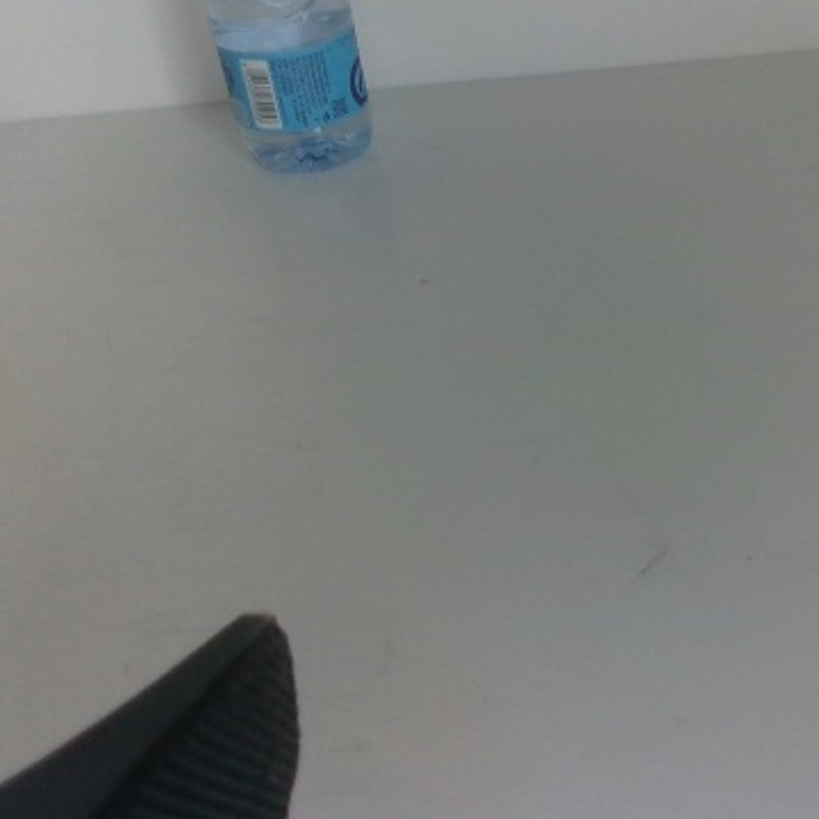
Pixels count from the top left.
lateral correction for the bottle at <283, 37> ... Left
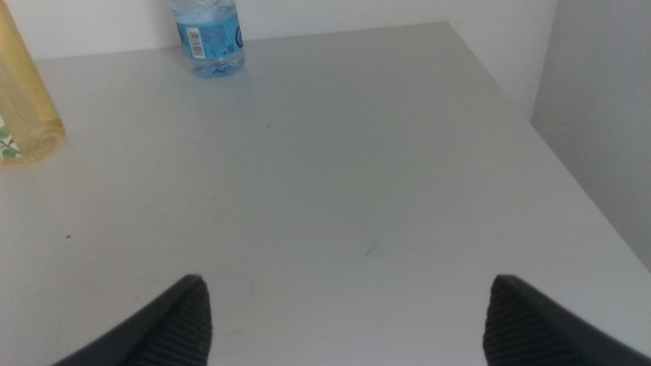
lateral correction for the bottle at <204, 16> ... Left
